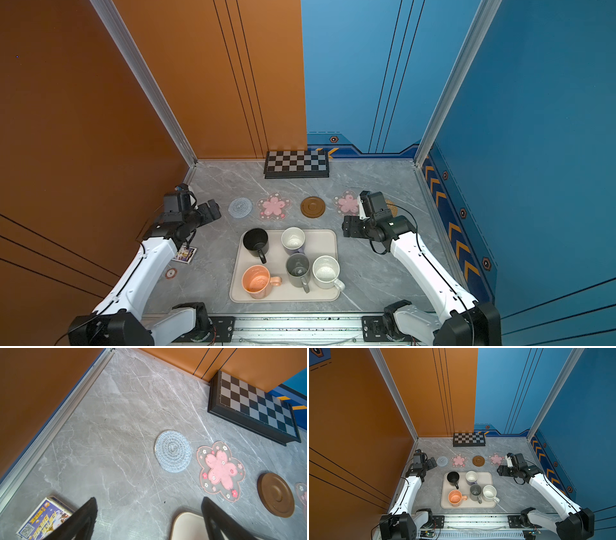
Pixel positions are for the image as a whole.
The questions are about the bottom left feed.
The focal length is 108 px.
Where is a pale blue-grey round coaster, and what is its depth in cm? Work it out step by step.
Position in the image: (172, 451)
Edge pixels: (162, 432), (183, 470)
Size in pixels = √((183 − 162)² + (470 − 432)²) = 43 px
Real size ≈ 11.0 cm
Depth = focal length × real size ÷ size in pixels = 108 × 11.0 ÷ 43 = 27.6 cm
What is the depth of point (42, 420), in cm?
28.2
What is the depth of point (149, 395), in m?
0.34
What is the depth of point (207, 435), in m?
0.33
